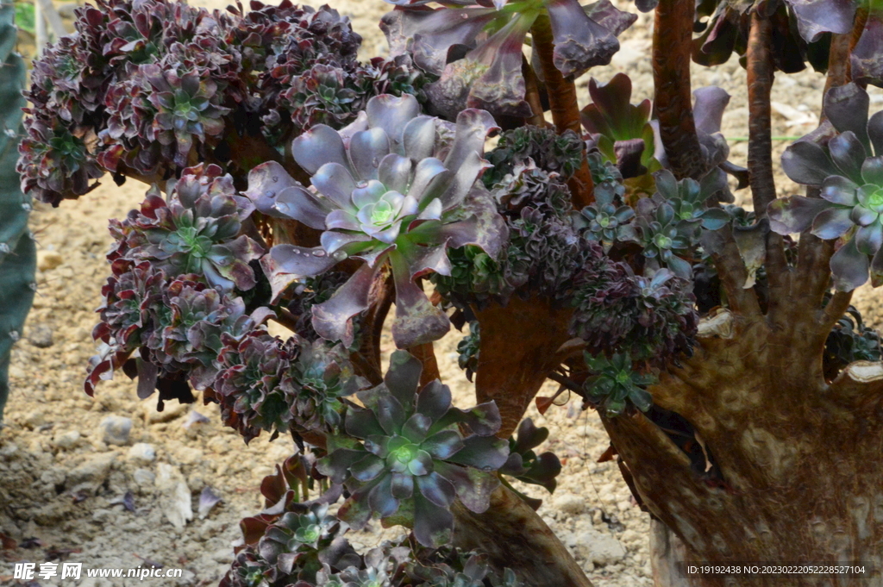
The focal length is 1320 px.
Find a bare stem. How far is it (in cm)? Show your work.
Pixel: (562, 106)
Edge pixels: (540, 17), (587, 205)
Size in the image = √((587 − 540)² + (205 − 17)²) = 194 px
Actual size ≈ 14.5 cm
Depth = focal length × actual size ÷ size in the image = 1320 × 14.5 ÷ 194 = 98.7 cm
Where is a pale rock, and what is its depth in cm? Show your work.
Pixel: (174, 496)
Edge pixels: (164, 463), (183, 527)
Size in the image = √((183 − 164)² + (527 − 463)²) = 67 px
Actual size ≈ 7.1 cm
Depth = focal length × actual size ÷ size in the image = 1320 × 7.1 ÷ 67 = 139.9 cm
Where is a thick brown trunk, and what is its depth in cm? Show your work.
Pixel: (517, 355)
Edge pixels: (498, 434), (535, 298)
Size in the image = √((535 − 498)² + (434 − 298)²) = 141 px
Actual size ≈ 10.7 cm
Depth = focal length × actual size ÷ size in the image = 1320 × 10.7 ÷ 141 = 100.2 cm
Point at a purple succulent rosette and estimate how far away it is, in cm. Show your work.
Pixel: (381, 211)
Edge pixels: (273, 299), (487, 114)
Size in the image = √((487 − 273)² + (299 − 114)²) = 283 px
Actual size ≈ 17.8 cm
Depth = focal length × actual size ÷ size in the image = 1320 × 17.8 ÷ 283 = 83.0 cm
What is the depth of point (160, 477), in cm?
141.9
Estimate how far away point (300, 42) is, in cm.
97.0
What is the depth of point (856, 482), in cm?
104.8
